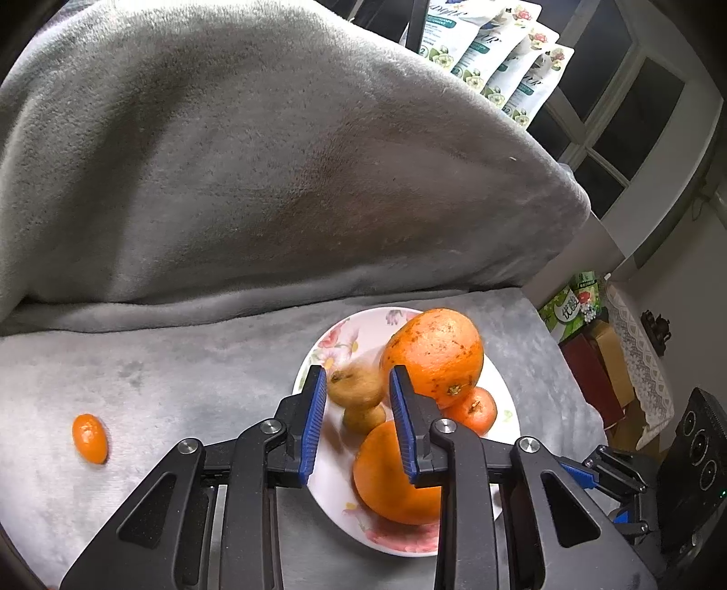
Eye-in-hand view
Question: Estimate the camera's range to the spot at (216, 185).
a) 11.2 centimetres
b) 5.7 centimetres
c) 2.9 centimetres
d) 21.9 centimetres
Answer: a

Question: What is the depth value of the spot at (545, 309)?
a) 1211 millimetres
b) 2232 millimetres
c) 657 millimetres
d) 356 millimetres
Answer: c

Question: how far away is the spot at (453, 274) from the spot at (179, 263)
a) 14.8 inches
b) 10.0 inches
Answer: b

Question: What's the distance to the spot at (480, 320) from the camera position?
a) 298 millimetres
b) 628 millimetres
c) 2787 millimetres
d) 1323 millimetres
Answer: a

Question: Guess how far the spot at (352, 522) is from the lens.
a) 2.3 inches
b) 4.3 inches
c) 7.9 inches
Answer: b

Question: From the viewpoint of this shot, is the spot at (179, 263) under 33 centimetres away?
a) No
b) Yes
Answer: b

